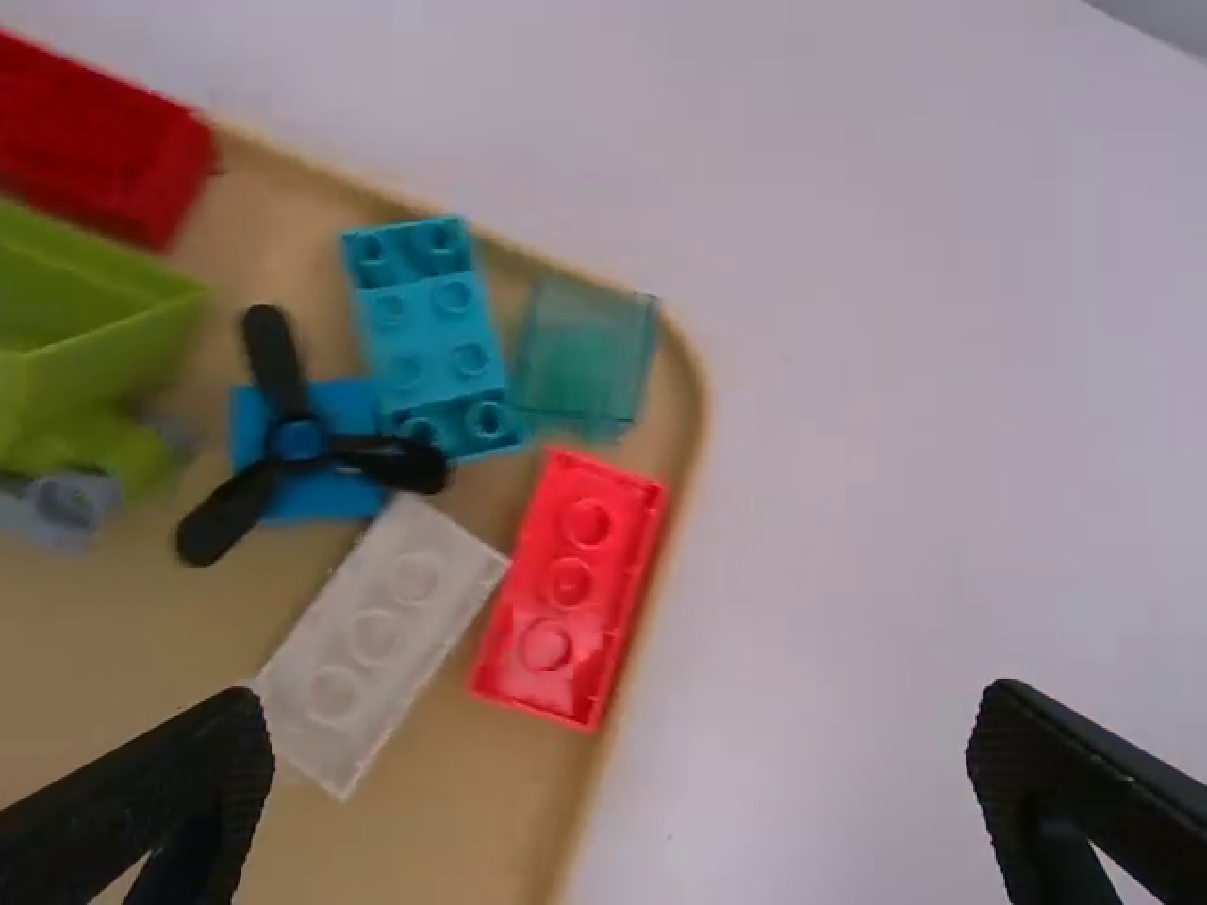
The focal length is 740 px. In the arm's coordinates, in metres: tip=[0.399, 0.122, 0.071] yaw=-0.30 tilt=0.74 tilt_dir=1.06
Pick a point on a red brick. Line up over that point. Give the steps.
Red brick: at (570, 583)
Spot straight below the gripper: (554, 696)
Offset right in the picture: about 0.003 m
Offset up in the picture: about 0.027 m
Picture right, in the arm's axes = (cos(yaw), sin(yaw)) = (cos(-0.30), sin(-0.30)) = (0.955, -0.296)
Picture up, in the arm's axes = (-sin(yaw), cos(yaw)) = (0.296, 0.955)
Move = offset right * picture right + offset up * picture up = 0.003 * (0.955, -0.296) + 0.027 * (0.296, 0.955) = (0.011, 0.025) m
Goal = tip + move = (0.399, 0.122) + (0.011, 0.025) = (0.410, 0.147) m
Distance to move = sqrt(0.011^2 + 0.025^2) = 0.027 m
Lined up before moving (within 0.02 m)? 0.027 >= 0.02, so no
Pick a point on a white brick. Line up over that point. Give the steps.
White brick: at (381, 643)
Spot straight below the gripper: (554, 696)
Offset right in the picture: about -0.041 m
Offset up in the picture: about 0.012 m
Picture right, in the arm's axes = (cos(yaw), sin(yaw)) = (cos(-0.30), sin(-0.30)) = (0.955, -0.296)
Picture up, in the arm's axes = (-sin(yaw), cos(yaw)) = (0.296, 0.955)
Move = offset right * picture right + offset up * picture up = -0.041 * (0.955, -0.296) + 0.012 * (0.296, 0.955) = (-0.036, 0.024) m
Goal = tip + move = (0.399, 0.122) + (-0.036, 0.024) = (0.363, 0.146) m
Distance to move = sqrt((-0.036)^2 + 0.024^2) = 0.043 m
Lined up before moving (within 0.02 m)? 0.043 >= 0.02, so no
